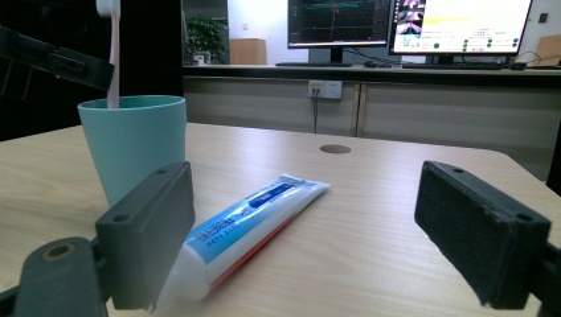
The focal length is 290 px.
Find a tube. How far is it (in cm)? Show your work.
Location: (230, 235)
Endpoints: (217, 215), (252, 254)
Apparent size = √((252 - 217)² + (254 - 215)²) = 52 px
Real size ≈ 3.6 cm
Distance from the camera = focal length · real size / apparent size = 290 · 3.6 / 52 = 20.1 cm
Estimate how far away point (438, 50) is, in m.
1.499
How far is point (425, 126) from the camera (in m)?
1.394
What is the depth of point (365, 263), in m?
0.202
